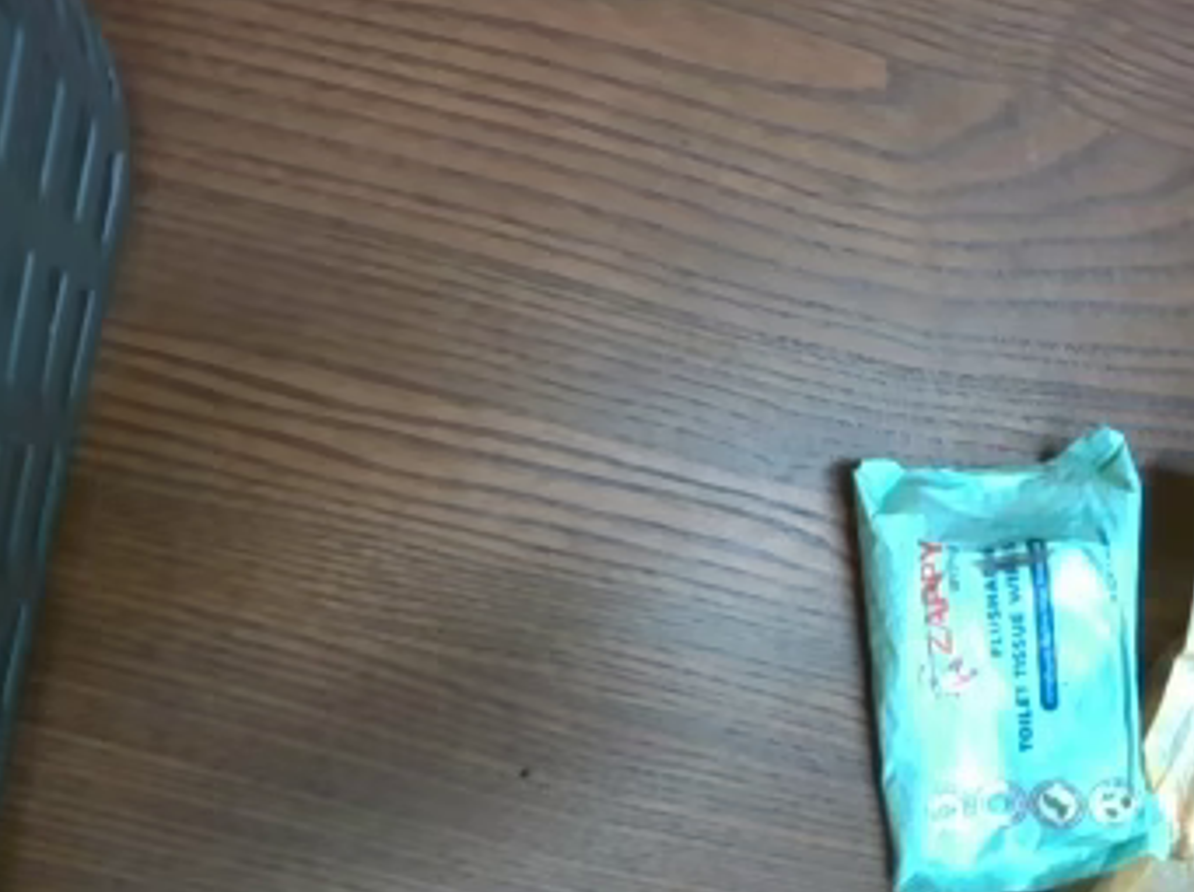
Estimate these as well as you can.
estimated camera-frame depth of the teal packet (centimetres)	30.6
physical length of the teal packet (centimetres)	11.9
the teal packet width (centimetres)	7.0
